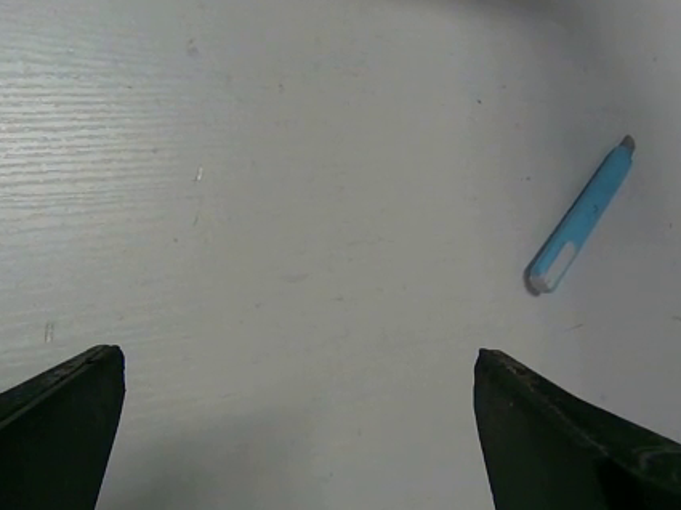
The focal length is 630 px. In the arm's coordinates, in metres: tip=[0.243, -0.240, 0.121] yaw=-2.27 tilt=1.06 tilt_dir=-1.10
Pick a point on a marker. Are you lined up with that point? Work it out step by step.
Marker: pixel (566, 241)
Spot straight below the gripper: (141, 346)
Gap right in the picture ≈ 0.241 m
Gap up in the picture ≈ 0.057 m
Picture right, in the arm's axes = (cos(yaw), sin(yaw)) = (cos(-2.27), sin(-2.27)) = (-0.644, -0.765)
Picture up, in the arm's axes = (-sin(yaw), cos(yaw)) = (0.765, -0.644)
Move = gap right × picture right + gap up × picture up = 0.241 × (-0.644, -0.765) + 0.057 × (0.765, -0.644) = (-0.112, -0.221) m
Target = tip + move = (0.243, -0.240) + (-0.112, -0.221) = (0.131, -0.461) m
Distance to move = √((-0.112)² + (-0.221)²) = 0.248 m
Lined up (within 0.02 m)? 0.248 ≥ 0.02, so no
